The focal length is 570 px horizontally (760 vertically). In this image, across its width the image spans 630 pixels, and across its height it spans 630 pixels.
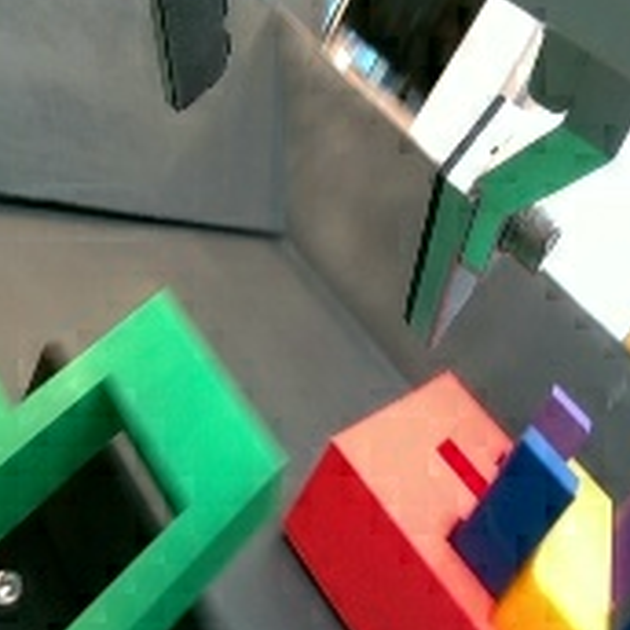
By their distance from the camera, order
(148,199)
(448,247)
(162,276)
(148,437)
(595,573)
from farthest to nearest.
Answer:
(148,199) > (162,276) > (595,573) > (148,437) > (448,247)

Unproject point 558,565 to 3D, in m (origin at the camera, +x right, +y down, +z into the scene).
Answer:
(0.117, 0.091, 0.286)

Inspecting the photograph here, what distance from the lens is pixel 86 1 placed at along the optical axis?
40.3 cm

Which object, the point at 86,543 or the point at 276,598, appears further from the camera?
the point at 276,598

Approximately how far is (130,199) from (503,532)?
1.010 feet

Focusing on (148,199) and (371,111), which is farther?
(371,111)

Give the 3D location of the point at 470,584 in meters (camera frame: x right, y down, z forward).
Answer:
(0.075, 0.098, 0.285)

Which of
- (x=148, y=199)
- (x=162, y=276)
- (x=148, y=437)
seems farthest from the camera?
(x=148, y=199)

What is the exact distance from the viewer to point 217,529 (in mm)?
156

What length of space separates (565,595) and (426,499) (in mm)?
73

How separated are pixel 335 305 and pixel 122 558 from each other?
429 millimetres

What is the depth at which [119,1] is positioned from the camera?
1.418 ft

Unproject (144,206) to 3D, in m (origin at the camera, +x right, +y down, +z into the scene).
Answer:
(-0.134, -0.064, 0.440)

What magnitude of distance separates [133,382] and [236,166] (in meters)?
0.407

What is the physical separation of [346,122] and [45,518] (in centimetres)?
48.7

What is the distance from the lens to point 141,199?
43.7 cm

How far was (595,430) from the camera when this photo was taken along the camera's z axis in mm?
522

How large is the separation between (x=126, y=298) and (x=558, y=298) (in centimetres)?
39.0

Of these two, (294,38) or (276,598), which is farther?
(294,38)

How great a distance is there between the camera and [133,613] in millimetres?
144

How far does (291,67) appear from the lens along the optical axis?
2.131ft

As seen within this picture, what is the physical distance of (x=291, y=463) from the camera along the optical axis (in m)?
0.360

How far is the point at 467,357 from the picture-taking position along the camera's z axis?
0.565 m
